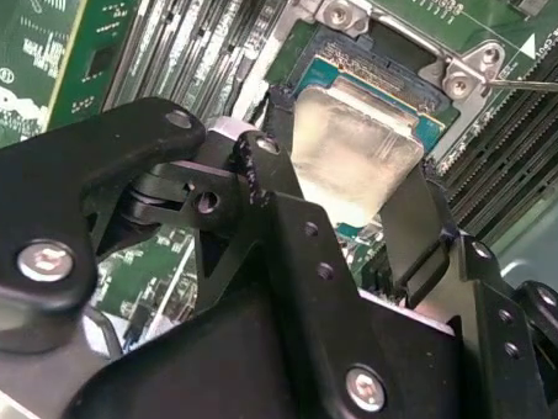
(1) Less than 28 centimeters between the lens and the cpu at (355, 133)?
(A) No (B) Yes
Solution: B
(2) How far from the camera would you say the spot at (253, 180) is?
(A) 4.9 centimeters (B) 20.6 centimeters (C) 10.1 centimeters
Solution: C
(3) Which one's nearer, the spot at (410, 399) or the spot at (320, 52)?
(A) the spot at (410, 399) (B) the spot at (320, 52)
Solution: A
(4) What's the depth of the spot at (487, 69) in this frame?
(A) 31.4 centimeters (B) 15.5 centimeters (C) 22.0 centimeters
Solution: B
